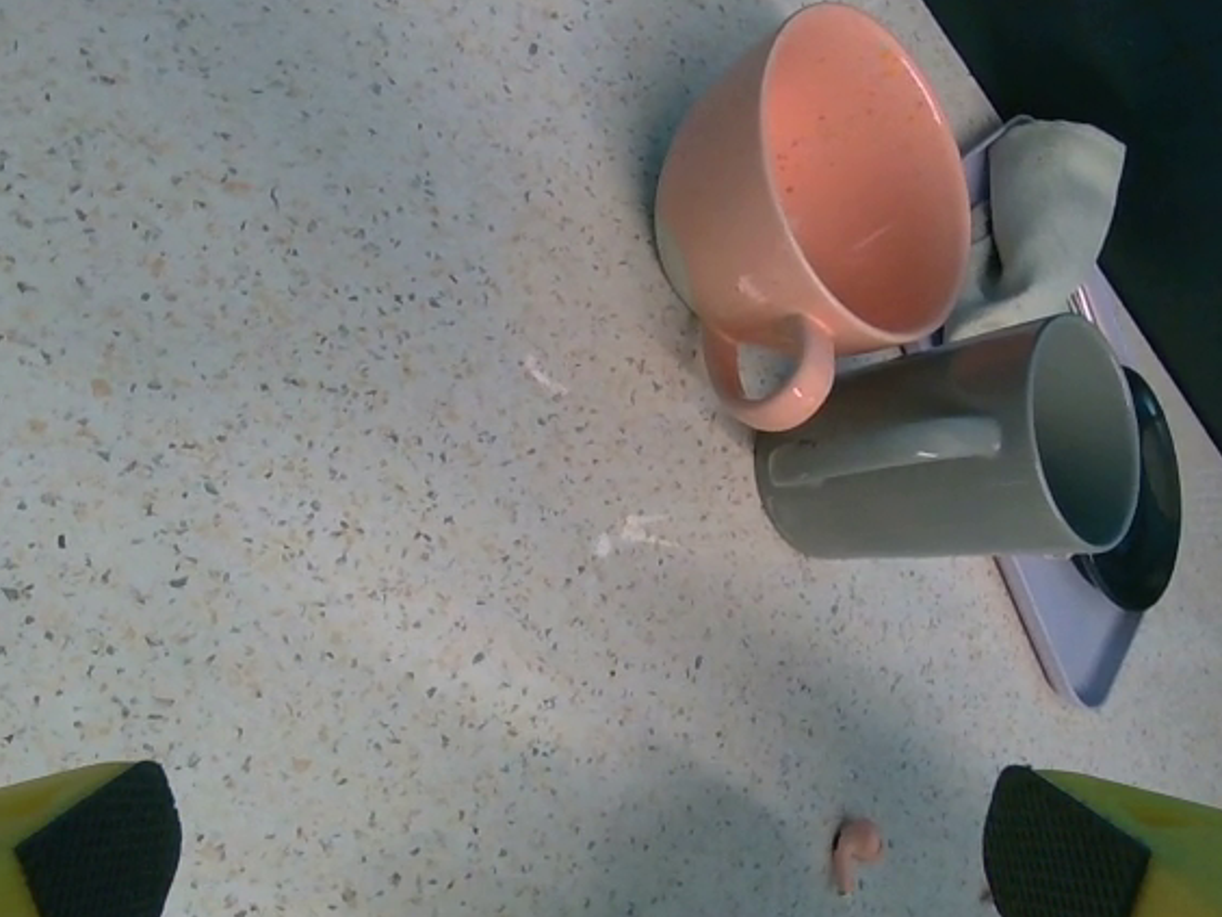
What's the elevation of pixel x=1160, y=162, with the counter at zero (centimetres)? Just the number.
5.7
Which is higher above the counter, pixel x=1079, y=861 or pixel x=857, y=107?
pixel x=1079, y=861
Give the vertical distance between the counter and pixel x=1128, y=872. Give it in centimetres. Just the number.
20.2
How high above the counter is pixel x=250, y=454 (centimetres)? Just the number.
0.0
